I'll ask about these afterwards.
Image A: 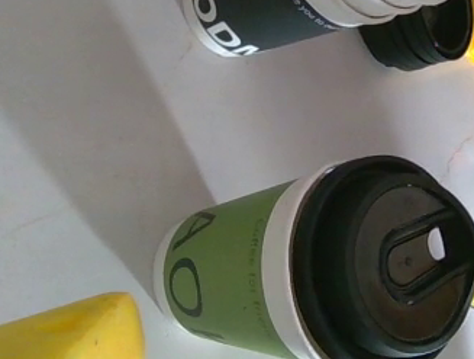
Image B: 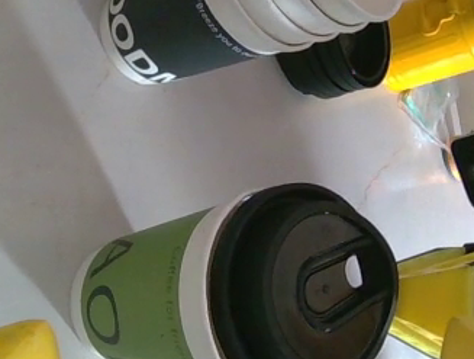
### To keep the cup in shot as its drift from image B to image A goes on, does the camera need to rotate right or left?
right

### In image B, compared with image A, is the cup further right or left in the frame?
left

